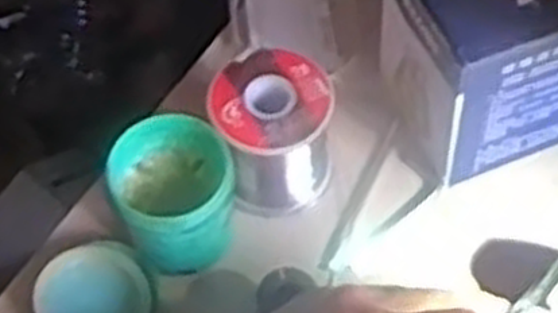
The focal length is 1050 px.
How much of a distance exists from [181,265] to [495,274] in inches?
6.32

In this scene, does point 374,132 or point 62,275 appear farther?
point 374,132

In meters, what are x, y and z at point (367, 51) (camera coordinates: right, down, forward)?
(0.052, -0.061, 0.614)

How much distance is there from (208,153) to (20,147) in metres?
0.504

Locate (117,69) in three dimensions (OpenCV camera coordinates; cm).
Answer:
(-15.8, -8.5, 102.3)

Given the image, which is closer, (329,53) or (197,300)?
(197,300)

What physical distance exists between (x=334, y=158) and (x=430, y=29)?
0.116m

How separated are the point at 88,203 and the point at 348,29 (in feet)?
0.608

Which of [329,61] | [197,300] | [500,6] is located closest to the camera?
[500,6]

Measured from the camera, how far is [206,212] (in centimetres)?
50.8

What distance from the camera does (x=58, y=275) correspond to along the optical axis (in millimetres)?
535

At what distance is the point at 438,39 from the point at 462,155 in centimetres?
8.2

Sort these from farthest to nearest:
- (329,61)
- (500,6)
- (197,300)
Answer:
(329,61) → (197,300) → (500,6)

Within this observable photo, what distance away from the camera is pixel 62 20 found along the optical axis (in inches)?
39.86

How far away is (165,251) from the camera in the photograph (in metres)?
0.522

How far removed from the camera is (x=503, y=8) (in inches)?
19.37

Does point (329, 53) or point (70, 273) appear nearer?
point (70, 273)

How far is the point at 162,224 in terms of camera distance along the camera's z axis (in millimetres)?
508

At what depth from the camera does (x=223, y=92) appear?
0.534 meters

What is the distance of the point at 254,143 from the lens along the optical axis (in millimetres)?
519

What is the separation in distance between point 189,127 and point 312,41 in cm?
12.3

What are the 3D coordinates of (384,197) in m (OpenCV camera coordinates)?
(0.058, 0.022, 0.574)

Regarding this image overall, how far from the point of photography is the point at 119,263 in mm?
542
